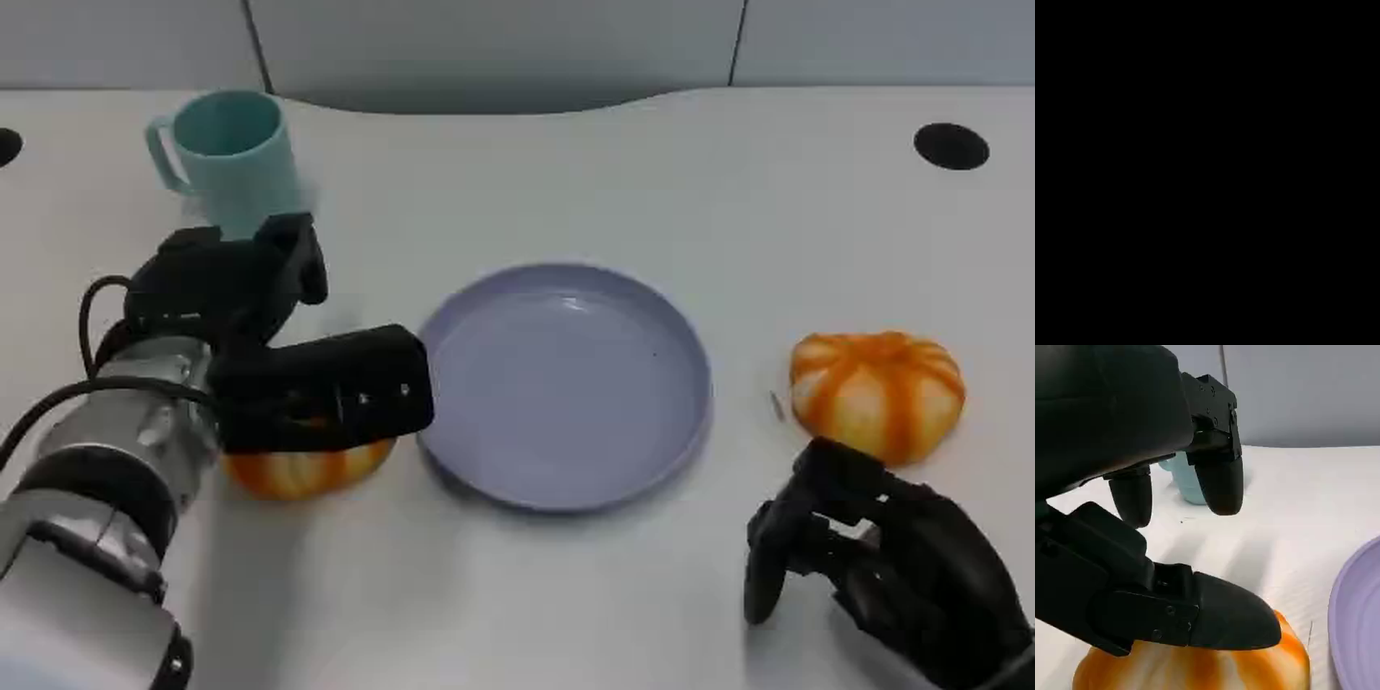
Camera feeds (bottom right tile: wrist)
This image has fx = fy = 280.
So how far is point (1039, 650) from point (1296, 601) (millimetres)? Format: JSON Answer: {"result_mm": 167}
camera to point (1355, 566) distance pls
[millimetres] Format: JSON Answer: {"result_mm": 157}
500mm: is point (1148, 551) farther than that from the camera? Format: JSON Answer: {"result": false}
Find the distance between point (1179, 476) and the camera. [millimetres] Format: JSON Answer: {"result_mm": 285}
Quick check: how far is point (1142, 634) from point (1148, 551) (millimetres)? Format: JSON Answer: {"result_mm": 174}
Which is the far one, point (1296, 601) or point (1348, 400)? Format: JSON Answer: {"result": "point (1348, 400)"}
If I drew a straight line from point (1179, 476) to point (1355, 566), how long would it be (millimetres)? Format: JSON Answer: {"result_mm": 182}
